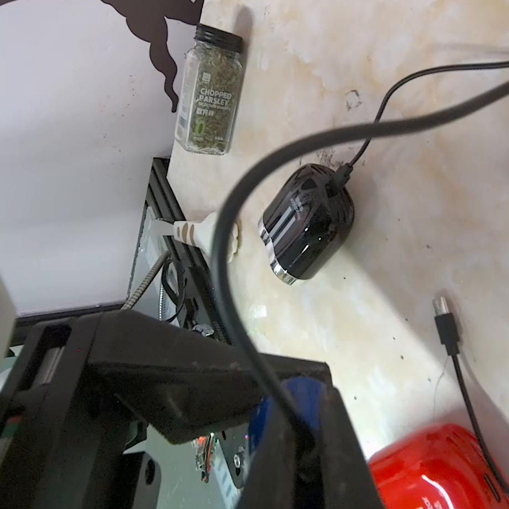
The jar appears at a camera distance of 33 centimeters.
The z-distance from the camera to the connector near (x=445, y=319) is 18 centimeters.
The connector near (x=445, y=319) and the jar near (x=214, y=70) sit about 27 centimeters from each other.
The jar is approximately 5 centimeters in width.
